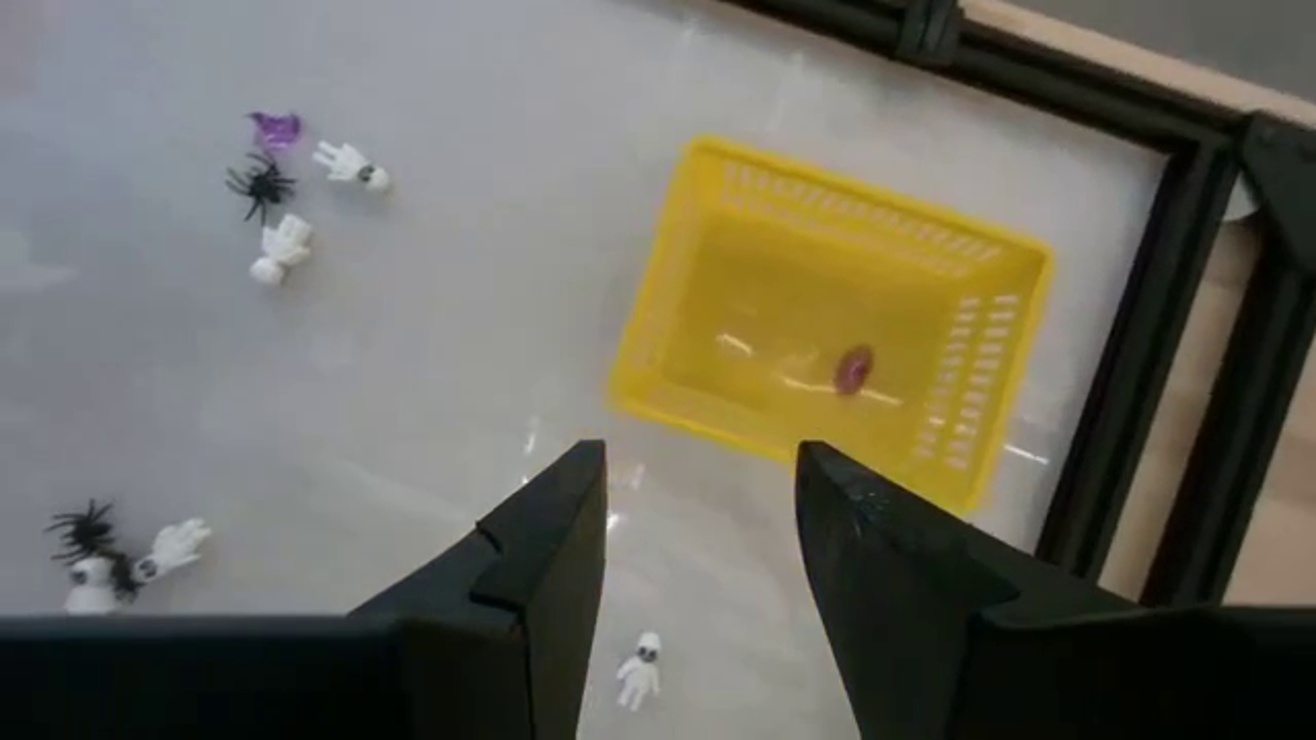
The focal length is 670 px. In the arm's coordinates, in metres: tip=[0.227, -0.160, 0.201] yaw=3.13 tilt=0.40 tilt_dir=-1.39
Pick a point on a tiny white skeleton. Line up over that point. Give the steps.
Tiny white skeleton: pixel (642, 662)
Going straight down, the gripper lands at: (715, 429)
Error right in the image ≈ -0.034 m
Error up in the image ≈ -0.113 m
Image right, in the arm's axes = (cos(yaw), sin(yaw)) = (cos(3.13), sin(3.13)) = (-1.000, 0.012)
Image up, in the arm's axes = (-sin(yaw), cos(yaw)) = (-0.012, -1.000)
Move = error right × image right + error up × image up = -0.034 × (-1.000, 0.012) + (-0.113) × (-0.012, -1.000) = (0.035, 0.113) m
Target = tip + move = (0.227, -0.160) + (0.035, 0.113) = (0.262, -0.047) m
Distance to move = √(0.035² + 0.113²) = 0.118 m
Lined up already (within 0.02 m)? 0.118 ≥ 0.02, so no
